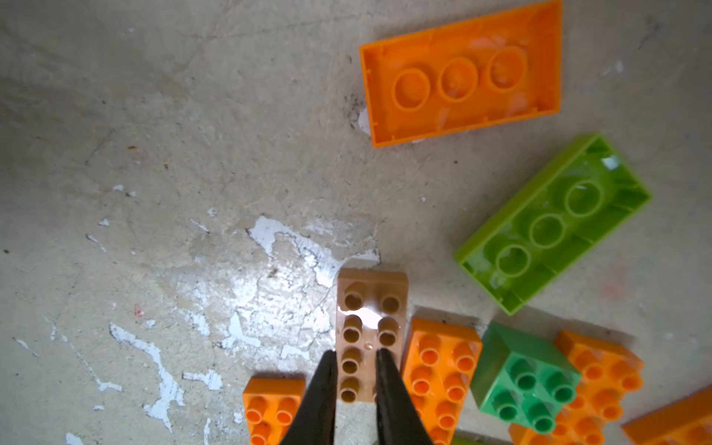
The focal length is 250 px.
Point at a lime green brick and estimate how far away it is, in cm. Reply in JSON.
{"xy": [587, 192], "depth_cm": 9.4}
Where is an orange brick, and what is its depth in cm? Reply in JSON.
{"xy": [443, 348], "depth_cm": 11.6}
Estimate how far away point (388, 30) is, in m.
0.095
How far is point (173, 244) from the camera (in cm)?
12.3
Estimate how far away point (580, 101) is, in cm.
9.5
